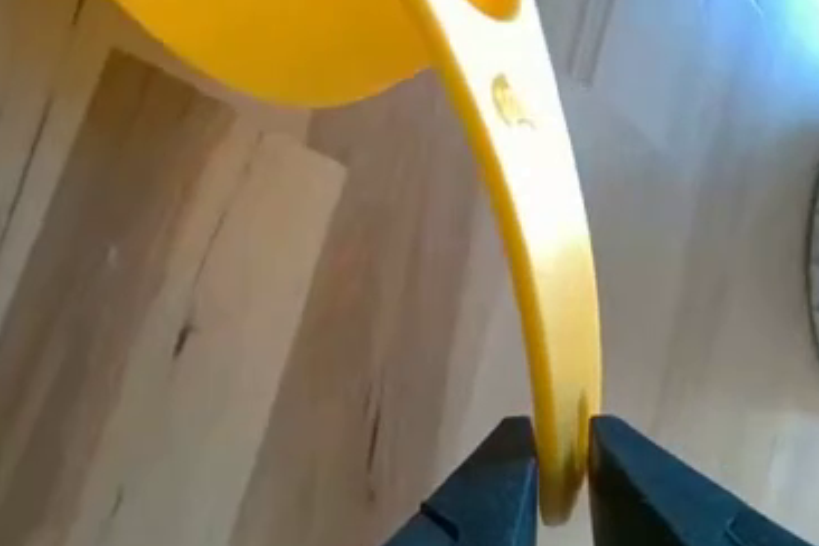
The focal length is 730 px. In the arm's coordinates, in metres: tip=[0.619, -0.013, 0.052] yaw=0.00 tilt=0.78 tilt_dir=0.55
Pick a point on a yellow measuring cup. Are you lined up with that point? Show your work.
Yellow measuring cup: at (309, 5)
Going straight down, the gripper lands at: (390, 415)
Offset right in the picture ≈ -0.035 m
Offset up in the picture ≈ 0.062 m
Picture right, in the arm's axes = (cos(yaw), sin(yaw)) = (cos(0.00), sin(0.00)) = (1.000, 0.000)
Picture up, in the arm's axes = (-sin(yaw), cos(yaw)) = (0.000, 1.000)
Move = offset right × picture right + offset up × picture up = -0.035 × (1.000, 0.000) + 0.062 × (0.000, 1.000) = (-0.035, 0.062) m
Target = tip + move = (0.619, -0.013) + (-0.035, 0.062) = (0.584, 0.049) m
Length of the move = √((-0.035)² + 0.062²) = 0.071 m
Lined up (within 0.02 m)? 0.071 ≥ 0.02, so no
